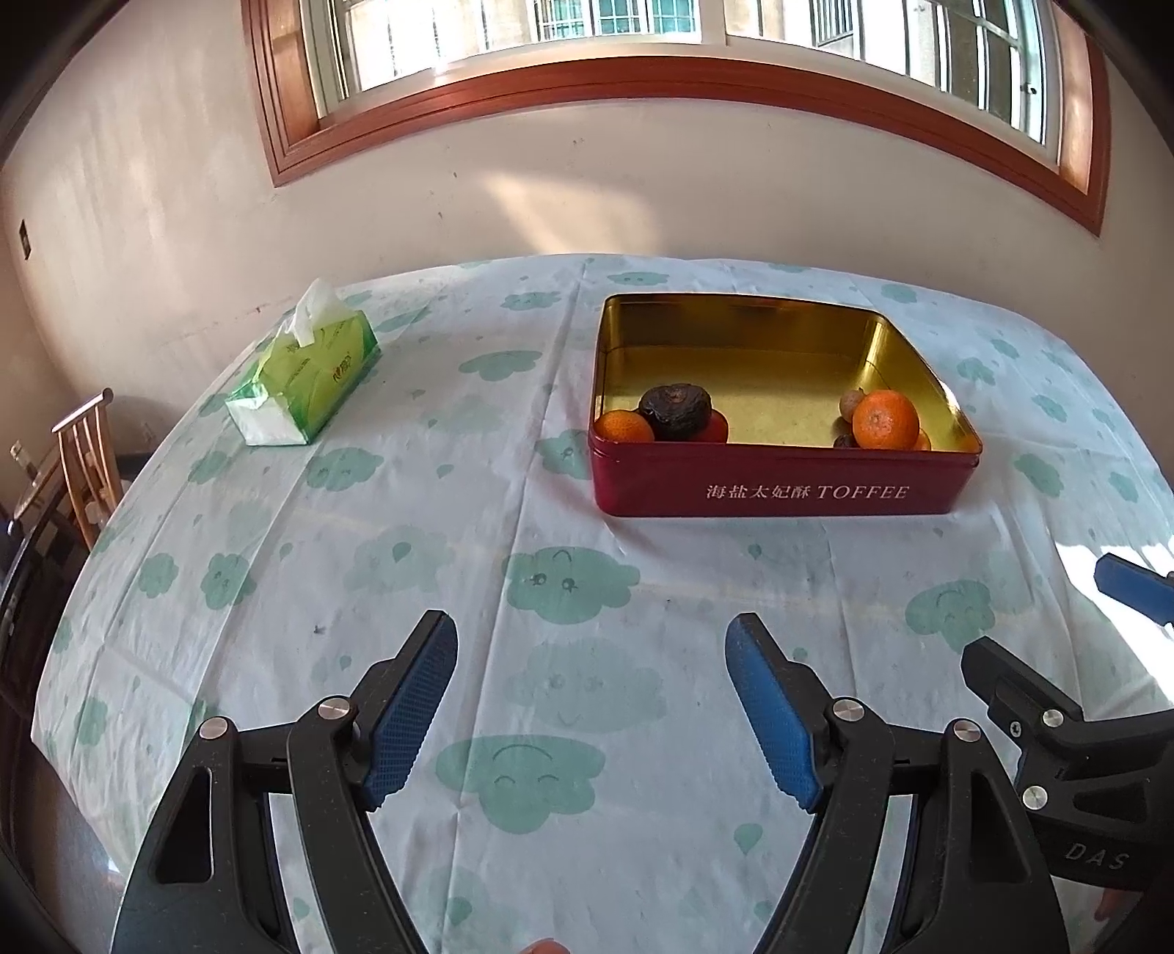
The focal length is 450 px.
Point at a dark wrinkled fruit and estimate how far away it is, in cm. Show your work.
Pixel: (674, 409)
Opposite edges: (643, 416), (711, 408)
Apparent size = √((711 - 643)² + (416 - 408)²) = 68 px
True size ≈ 3.7 cm
Depth = focal length × true size / apparent size = 450 × 3.7 / 68 = 24.5 cm
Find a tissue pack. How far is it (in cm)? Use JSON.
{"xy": [295, 385], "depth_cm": 29.4}
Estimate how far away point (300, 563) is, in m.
0.24
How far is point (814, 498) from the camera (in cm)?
22.1
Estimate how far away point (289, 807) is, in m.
0.14
